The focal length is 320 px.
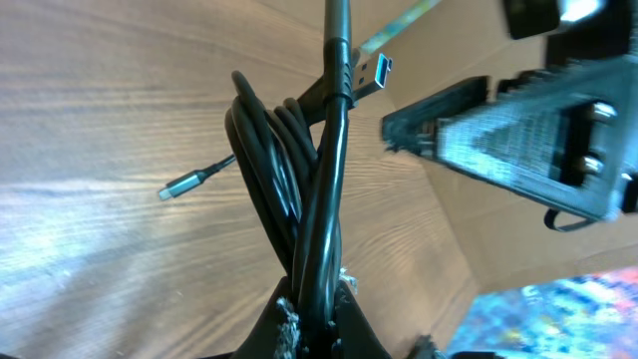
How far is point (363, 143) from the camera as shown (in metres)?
0.763

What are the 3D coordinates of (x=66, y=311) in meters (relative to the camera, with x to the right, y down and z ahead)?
(-0.205, 0.106, 0.259)

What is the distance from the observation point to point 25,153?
0.282m

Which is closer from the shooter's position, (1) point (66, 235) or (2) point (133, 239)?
(1) point (66, 235)

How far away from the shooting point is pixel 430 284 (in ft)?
2.362

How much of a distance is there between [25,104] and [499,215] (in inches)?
38.58

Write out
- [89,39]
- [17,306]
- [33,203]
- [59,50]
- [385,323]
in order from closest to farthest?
[17,306]
[33,203]
[59,50]
[89,39]
[385,323]

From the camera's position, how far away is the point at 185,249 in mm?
351

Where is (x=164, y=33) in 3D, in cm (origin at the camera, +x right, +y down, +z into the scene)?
(-21.9, -20.7, 45.5)

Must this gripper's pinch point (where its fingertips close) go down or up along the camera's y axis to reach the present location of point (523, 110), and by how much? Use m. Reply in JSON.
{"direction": "up", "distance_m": 0.062}

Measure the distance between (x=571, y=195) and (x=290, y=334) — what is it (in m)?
0.131

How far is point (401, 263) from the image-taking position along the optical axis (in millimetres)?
666

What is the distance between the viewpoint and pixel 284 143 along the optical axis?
0.103m

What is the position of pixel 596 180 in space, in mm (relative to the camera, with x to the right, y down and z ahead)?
(113, 0, 131)

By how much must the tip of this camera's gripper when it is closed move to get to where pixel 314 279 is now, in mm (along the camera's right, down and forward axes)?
(0, -10, -17)

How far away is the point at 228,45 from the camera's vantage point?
1.797 feet

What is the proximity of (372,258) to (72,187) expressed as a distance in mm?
464

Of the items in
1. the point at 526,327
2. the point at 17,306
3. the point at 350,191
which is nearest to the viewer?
the point at 17,306

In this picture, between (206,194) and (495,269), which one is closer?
(206,194)

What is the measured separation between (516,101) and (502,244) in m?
0.893

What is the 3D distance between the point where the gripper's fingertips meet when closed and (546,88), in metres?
0.121

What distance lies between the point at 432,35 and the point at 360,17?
231mm

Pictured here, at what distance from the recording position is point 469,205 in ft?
3.048

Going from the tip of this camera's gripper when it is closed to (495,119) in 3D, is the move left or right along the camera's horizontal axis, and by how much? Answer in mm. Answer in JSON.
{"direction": "right", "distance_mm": 73}

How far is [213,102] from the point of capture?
469mm

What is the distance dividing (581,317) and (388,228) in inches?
22.78

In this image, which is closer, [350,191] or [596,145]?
[596,145]
